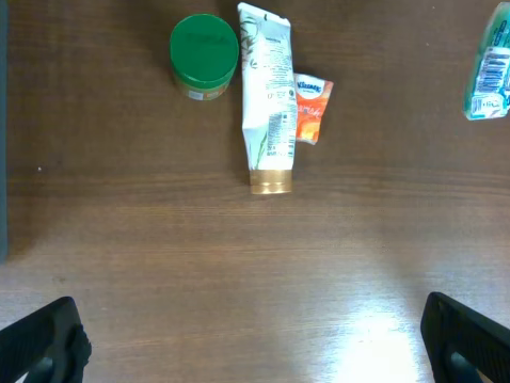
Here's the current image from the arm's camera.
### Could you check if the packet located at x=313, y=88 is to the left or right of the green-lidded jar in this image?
right

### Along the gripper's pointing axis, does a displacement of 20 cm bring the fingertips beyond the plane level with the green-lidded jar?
no

